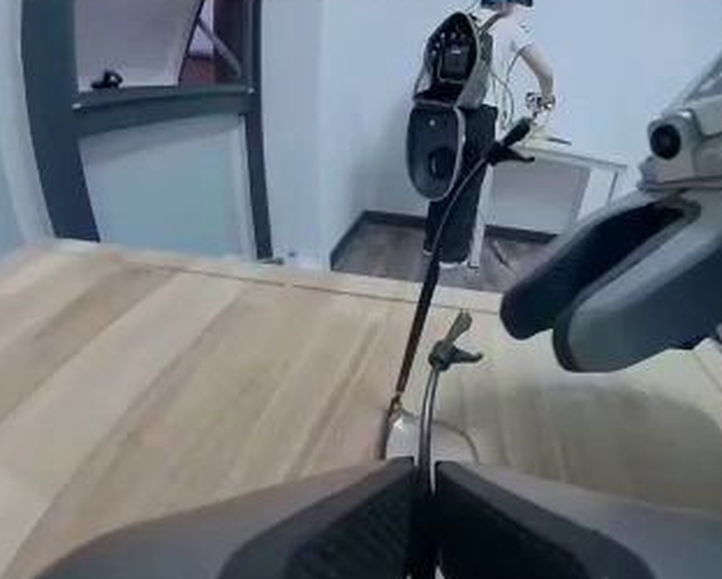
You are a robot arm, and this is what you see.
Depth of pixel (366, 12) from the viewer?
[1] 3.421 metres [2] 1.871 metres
[2]
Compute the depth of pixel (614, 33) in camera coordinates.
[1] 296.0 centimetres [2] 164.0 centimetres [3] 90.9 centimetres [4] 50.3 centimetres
[2]
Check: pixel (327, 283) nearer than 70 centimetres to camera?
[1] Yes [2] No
[1]
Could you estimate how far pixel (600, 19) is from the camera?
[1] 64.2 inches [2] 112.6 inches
[1]
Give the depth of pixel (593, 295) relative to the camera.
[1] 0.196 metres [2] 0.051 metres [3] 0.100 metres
[3]
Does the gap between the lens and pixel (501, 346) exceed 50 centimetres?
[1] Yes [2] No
[2]
